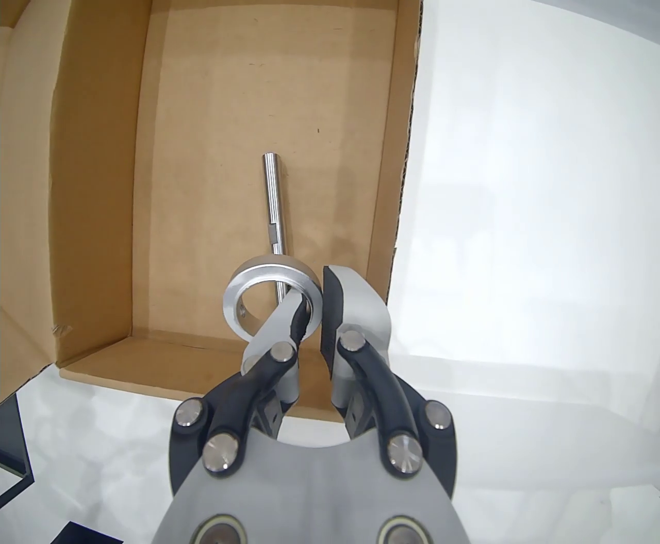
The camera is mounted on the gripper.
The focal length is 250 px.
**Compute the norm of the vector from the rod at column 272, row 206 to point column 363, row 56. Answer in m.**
0.140 m

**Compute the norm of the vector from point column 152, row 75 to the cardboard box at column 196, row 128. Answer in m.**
0.062 m

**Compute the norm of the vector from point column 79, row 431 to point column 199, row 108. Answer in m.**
0.351 m

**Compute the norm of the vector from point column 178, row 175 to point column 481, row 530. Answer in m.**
0.441 m

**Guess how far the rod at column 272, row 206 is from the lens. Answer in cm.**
18.7 cm

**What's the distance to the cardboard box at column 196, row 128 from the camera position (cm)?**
20.6 cm

